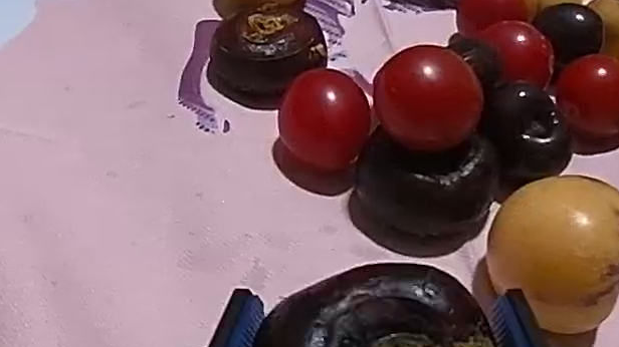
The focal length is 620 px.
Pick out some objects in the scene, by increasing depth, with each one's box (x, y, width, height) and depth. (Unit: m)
1. red cherry tomato: [373, 45, 110, 107]; 0.158 m
2. red cherry tomato: [278, 69, 94, 102]; 0.178 m
3. red cherry tomato: [477, 20, 77, 67]; 0.215 m

